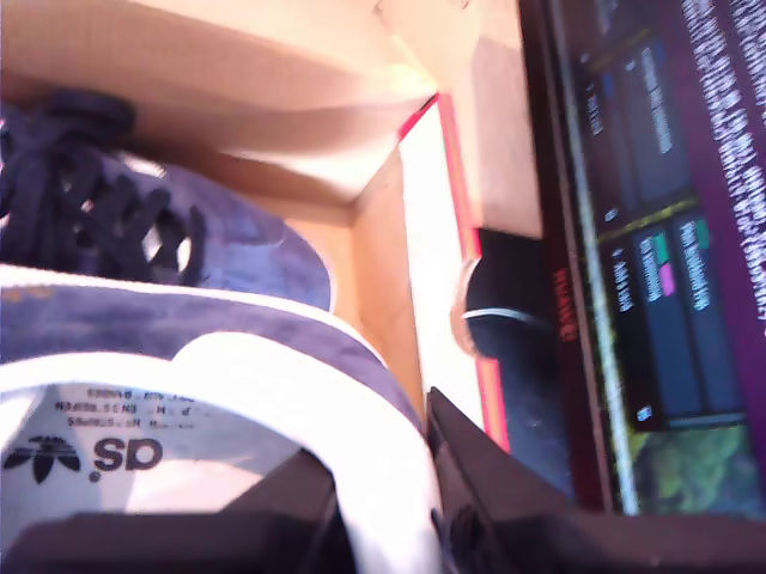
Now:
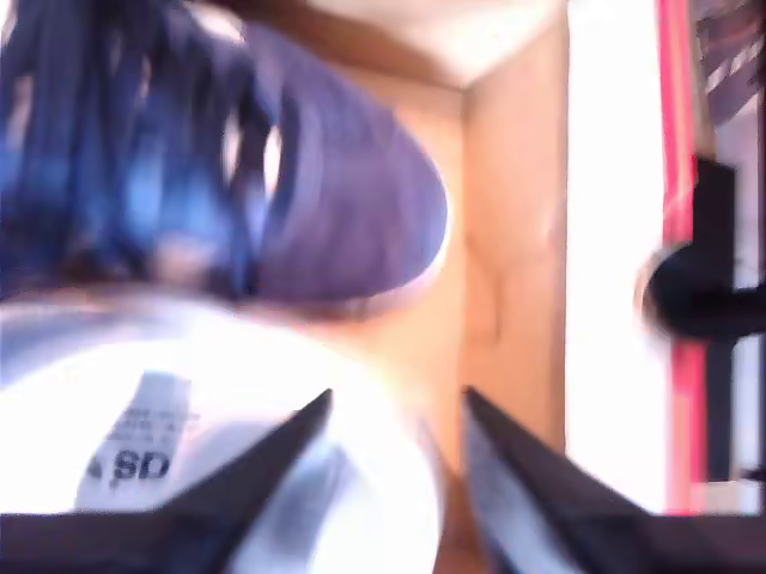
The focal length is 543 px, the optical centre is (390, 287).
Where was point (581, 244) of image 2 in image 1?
[421, 298]
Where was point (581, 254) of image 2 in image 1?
[422, 305]
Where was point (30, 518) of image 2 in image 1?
on the gripper
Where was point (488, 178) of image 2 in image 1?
[369, 265]
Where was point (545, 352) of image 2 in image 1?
[409, 383]
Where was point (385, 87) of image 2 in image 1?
[286, 205]
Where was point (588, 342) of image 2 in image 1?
[430, 367]
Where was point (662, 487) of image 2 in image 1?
hidden
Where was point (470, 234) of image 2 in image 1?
[361, 309]
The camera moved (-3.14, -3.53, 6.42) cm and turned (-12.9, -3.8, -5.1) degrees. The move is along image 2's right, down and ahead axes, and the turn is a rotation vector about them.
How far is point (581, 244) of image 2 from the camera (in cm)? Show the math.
Match in image 1: (421, 298)
Lens distortion: small
Without the rotation = (421, 298) rotated by (12.9, 3.8, 5.1) degrees = (463, 178)
Parallax in x = 463 - 581 = -118 px
Pixels from centre = 463 - 390 = 73 px
Depth = (focal length * move right - pixels from centre * move ahead) / parallax = (543 * (-3.14) - 73 * 6.42) / (-118) = (-1705.02 - 468.66) / (-118) = -2173.68 / (-118) = 18.4 cm
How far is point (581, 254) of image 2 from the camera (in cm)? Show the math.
Match in image 1: (422, 305)
Lens distortion: small
Without the rotation = (422, 305) rotated by (12.9, 3.8, 5.1) degrees = (463, 186)
Parallax in x = 463 - 581 = -118 px
Pixels from centre = 463 - 390 = 73 px
Depth = (focal length * move right - pixels from centre * move ahead) / parallax = (543 * (-3.14) - 73 * 6.42) / (-118) = (-1705.02 - 468.66) / (-118) = -2173.68 / (-118) = 18.4 cm
